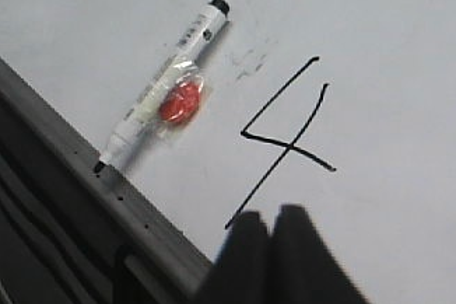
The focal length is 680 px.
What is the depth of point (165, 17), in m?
0.483
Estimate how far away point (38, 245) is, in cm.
56.8
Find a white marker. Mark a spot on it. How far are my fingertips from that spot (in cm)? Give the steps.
Where the fingertips would meet: at (276, 260), depth ≈ 11.7 cm
White marker: at (209, 21), depth ≈ 42.3 cm
Ahead = object depth - fingertip depth = 42.3 - 11.7 = 30.6 cm
Right of the fingertips ≈ -4.0 cm
Down from the fingertips ≈ -6.4 cm
Total distance = √(ahead² + right² + down²) = √(30.6² + (-4.0)² + (-6.4)²) = 31.5 cm
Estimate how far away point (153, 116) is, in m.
0.424
